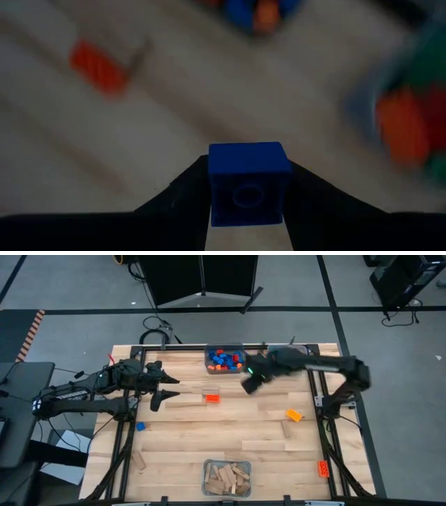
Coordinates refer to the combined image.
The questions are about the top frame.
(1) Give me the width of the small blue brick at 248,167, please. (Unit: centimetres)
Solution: 3.0 cm, roughly.
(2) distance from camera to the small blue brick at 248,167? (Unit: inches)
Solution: Depth: 3.2 in.
